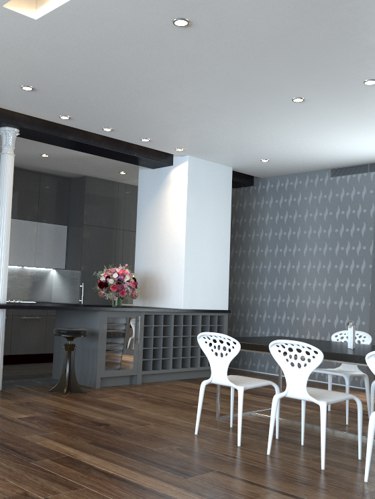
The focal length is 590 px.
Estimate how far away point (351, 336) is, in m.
4.943
